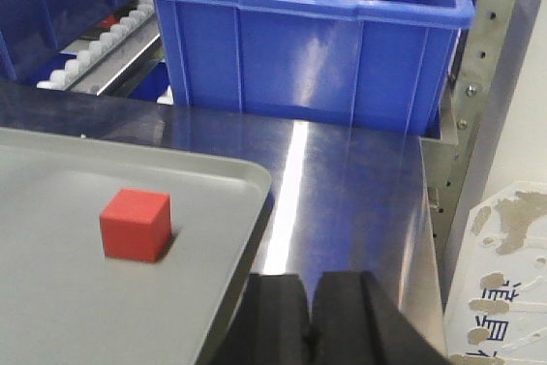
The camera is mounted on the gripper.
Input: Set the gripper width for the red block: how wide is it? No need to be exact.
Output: 0.05 m
